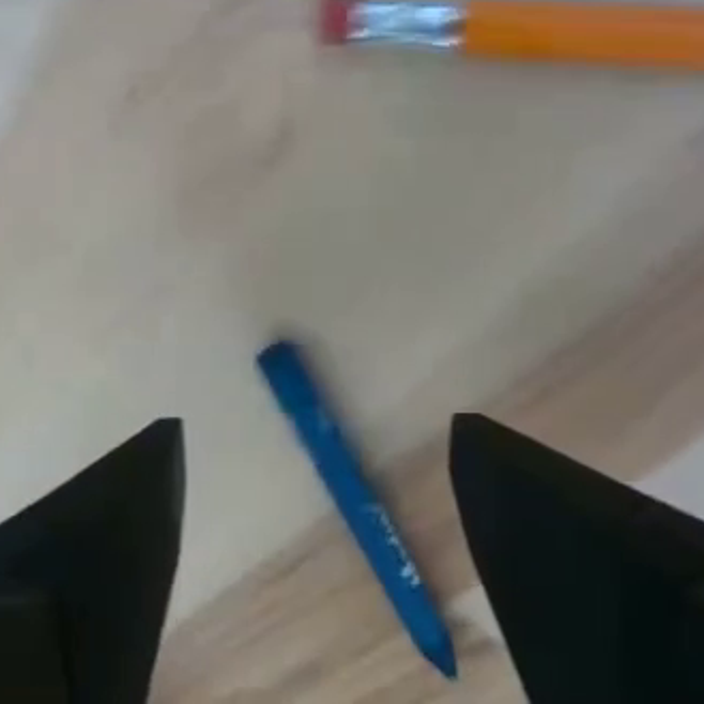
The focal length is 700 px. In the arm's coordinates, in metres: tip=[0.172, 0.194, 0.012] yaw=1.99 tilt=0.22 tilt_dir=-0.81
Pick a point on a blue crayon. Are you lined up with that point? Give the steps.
Blue crayon: pixel (356, 501)
Going straight down, the gripper lands at: (330, 381)
Error right in the picture ≈ 0.006 m
Error up in the picture ≈ -0.026 m
Picture right, in the arm's axes = (cos(yaw), sin(yaw)) = (cos(1.99), sin(1.99)) = (-0.407, 0.913)
Picture up, in the arm's axes = (-sin(yaw), cos(yaw)) = (-0.913, -0.407)
Move = error right · picture right + error up · picture up = 0.006 · (-0.407, 0.913) + (-0.026) · (-0.913, -0.407) = (0.021, 0.016) m
Target = tip + move = (0.172, 0.194) + (0.021, 0.016) = (0.193, 0.210) m
Length of the move = √(0.021² + 0.016²) = 0.026 m
Lined up (within 0.02 m)? 0.026 ≥ 0.02, so no
